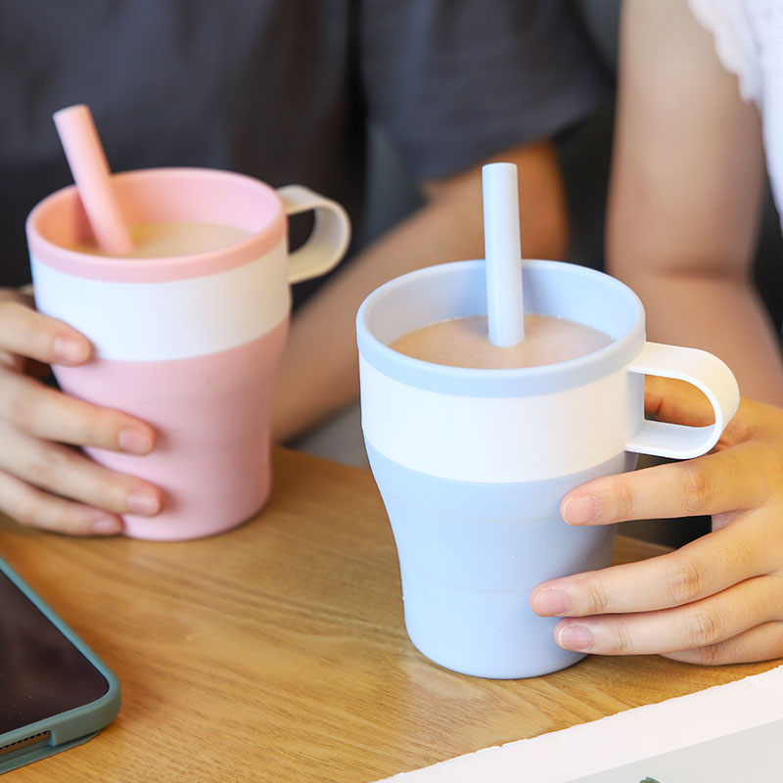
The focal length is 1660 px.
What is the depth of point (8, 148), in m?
0.85
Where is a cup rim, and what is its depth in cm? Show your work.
Pixel: (499, 376)
Edges: (358, 346), (642, 343)
Size in the image = √((642 − 358)² + (346 − 343)²) = 284 px
Physical size ≈ 8.3 cm
Distance = focal length × physical size / size in the image = 1660 × 8.3 / 284 = 48.5 cm
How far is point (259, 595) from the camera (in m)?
0.59
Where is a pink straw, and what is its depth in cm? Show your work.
Pixel: (93, 178)
Edges: (69, 106), (118, 254)
Size in the image = √((118 − 69)² + (254 − 106)²) = 156 px
Physical size ≈ 5.8 cm
Distance = focal length × physical size / size in the image = 1660 × 5.8 / 156 = 61.7 cm
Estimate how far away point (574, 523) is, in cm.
50.0
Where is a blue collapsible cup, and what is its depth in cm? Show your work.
Pixel: (509, 454)
Edges: (441, 663), (571, 266)
Size in the image = √((571 − 441)² + (663 − 266)²) = 418 px
Physical size ≈ 12.6 cm
Distance = focal length × physical size / size in the image = 1660 × 12.6 / 418 = 50.0 cm
